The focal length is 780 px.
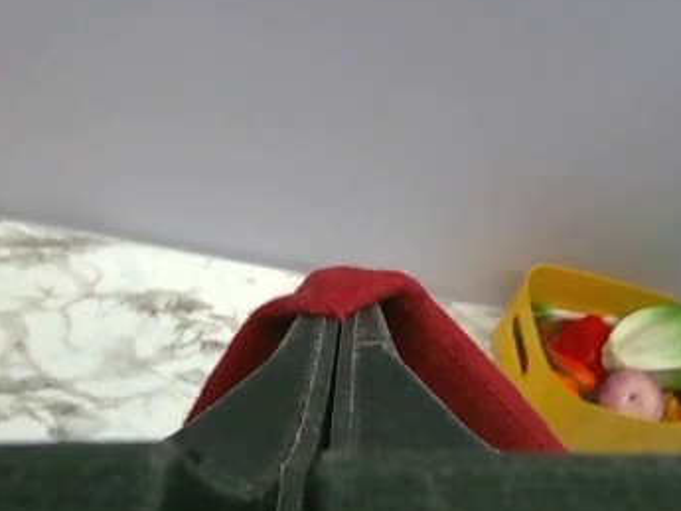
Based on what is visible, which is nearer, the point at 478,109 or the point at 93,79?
the point at 93,79

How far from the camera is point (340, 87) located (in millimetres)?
763

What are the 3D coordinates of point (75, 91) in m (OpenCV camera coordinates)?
(-0.251, -0.156, 0.739)

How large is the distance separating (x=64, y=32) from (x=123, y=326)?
30.1cm

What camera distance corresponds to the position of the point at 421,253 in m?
0.970

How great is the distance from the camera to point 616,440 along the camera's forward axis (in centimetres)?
89.4

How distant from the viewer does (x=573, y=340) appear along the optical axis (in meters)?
0.971

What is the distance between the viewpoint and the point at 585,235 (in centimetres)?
97.3

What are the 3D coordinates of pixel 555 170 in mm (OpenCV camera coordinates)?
(249, -98, 880)

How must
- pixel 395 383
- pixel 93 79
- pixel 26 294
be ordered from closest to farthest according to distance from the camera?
pixel 395 383
pixel 93 79
pixel 26 294

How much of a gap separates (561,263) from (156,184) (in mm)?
526

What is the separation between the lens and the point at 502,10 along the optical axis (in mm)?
711

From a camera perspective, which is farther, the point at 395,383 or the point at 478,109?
the point at 478,109

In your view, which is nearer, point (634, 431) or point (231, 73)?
point (231, 73)

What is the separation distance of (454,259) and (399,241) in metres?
0.085

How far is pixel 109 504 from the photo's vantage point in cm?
3.4

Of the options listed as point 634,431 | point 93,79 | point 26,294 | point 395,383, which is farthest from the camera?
point 634,431

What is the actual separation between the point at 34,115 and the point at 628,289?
74.7 centimetres

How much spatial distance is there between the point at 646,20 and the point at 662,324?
1.271ft

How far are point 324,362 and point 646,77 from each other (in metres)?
0.776

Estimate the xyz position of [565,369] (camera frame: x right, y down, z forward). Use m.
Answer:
(0.275, 0.139, 0.939)

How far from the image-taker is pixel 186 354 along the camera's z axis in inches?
32.49

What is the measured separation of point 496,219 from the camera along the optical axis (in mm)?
934
